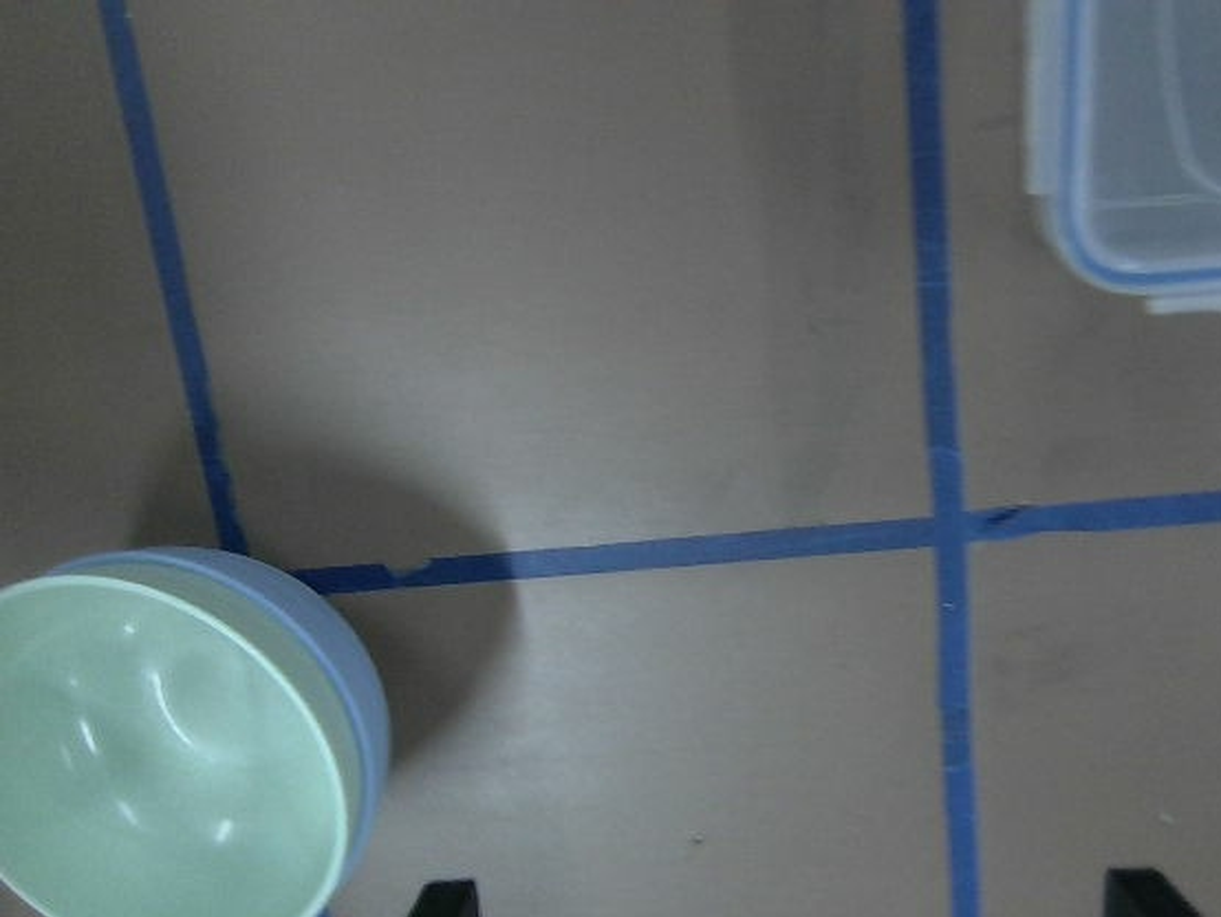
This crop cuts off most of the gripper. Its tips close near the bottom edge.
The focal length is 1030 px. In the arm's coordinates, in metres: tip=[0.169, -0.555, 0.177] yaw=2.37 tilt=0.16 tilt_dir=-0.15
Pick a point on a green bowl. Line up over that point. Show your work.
Green bowl: pixel (164, 759)
Where the gripper would land: (819, 591)
Offset right in the image ≈ -0.231 m
Offset up in the image ≈ -0.059 m
Image right, in the arm's axes = (cos(yaw), sin(yaw)) = (cos(2.37), sin(2.37)) = (-0.717, 0.697)
Image up, in the arm's axes = (-sin(yaw), cos(yaw)) = (-0.697, -0.717)
Move = offset right × image right + offset up × image up = -0.231 × (-0.717, 0.697) + (-0.059) × (-0.697, -0.717) = (0.207, -0.119) m
Goal = tip + move = (0.169, -0.555) + (0.207, -0.119) = (0.376, -0.674) m
Length of the move = √(0.207² + (-0.119)²) = 0.239 m
Lined up already (within 0.02 m)? 0.239 ≥ 0.02, so no
